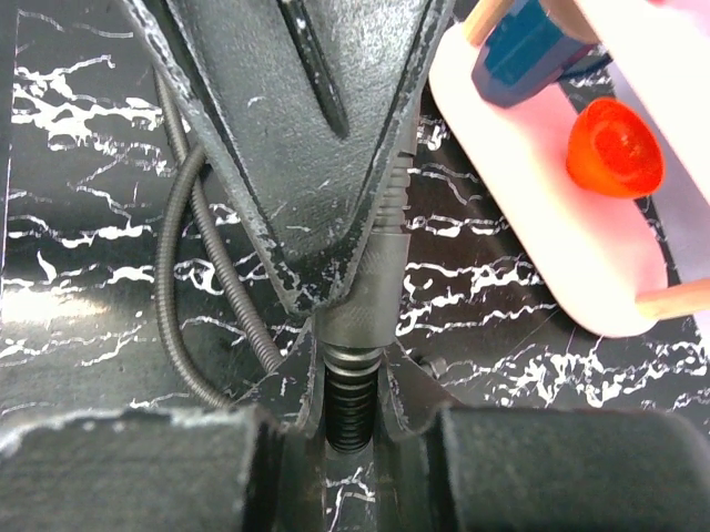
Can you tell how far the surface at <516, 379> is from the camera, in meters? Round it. roughly 0.41 meters
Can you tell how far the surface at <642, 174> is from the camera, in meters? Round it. roughly 0.46 meters
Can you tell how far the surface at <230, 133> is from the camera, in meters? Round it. roughly 0.08 meters
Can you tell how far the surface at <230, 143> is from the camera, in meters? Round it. roughly 0.08 meters
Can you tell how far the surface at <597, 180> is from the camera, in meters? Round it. roughly 0.44 meters
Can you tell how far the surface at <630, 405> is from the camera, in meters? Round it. roughly 0.46 meters
